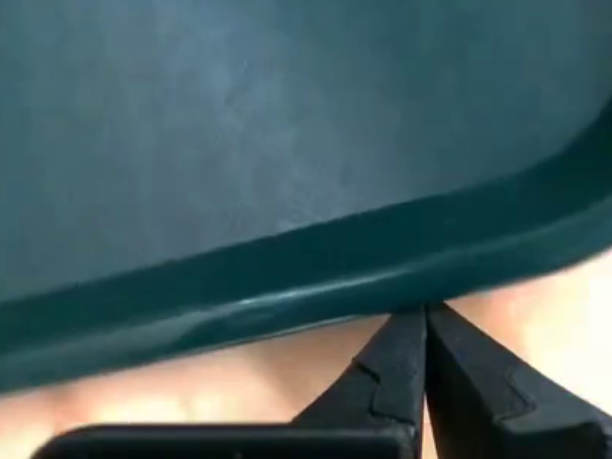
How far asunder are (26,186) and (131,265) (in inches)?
1.44

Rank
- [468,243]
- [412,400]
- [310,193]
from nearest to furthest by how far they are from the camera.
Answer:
1. [412,400]
2. [468,243]
3. [310,193]

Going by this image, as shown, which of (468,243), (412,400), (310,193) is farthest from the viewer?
(310,193)

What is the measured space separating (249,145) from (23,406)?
0.311 ft

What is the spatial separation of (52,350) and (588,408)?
0.119m

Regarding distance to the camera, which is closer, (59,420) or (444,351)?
(444,351)

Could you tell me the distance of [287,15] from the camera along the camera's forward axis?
13.2 cm

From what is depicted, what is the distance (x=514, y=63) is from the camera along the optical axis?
0.121 m

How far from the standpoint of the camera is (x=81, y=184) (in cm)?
14.2

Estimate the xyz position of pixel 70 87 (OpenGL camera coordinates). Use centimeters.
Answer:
(-6.2, 3.8, -14.3)

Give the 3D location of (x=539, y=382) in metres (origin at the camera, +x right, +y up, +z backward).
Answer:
(0.032, -0.021, -0.064)

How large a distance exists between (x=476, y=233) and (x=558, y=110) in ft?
0.135

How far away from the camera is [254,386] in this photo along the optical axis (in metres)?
0.132

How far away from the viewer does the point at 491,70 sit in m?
0.122

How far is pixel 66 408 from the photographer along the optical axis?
143mm

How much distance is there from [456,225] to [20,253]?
116 millimetres

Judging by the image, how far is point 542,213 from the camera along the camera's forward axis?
0.352 ft

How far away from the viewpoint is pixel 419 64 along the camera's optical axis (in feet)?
0.410

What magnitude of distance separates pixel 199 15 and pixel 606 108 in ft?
0.357

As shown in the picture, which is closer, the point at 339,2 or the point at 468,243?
the point at 468,243

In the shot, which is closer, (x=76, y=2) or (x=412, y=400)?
(x=412, y=400)

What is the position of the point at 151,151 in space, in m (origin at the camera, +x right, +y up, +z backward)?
(-0.040, 0.021, -0.138)

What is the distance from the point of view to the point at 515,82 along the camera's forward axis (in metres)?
0.120
